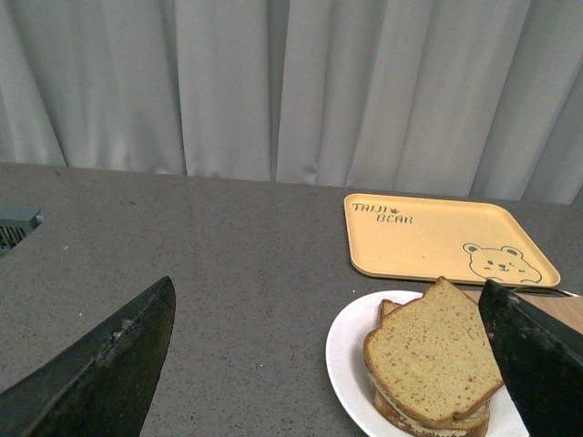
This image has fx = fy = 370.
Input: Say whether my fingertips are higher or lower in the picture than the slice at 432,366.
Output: higher
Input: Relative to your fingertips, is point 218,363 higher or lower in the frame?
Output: lower
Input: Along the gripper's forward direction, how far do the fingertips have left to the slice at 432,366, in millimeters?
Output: 142
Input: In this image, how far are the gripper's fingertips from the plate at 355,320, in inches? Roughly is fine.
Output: 13
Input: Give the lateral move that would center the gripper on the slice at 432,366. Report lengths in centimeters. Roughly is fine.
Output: right by 12
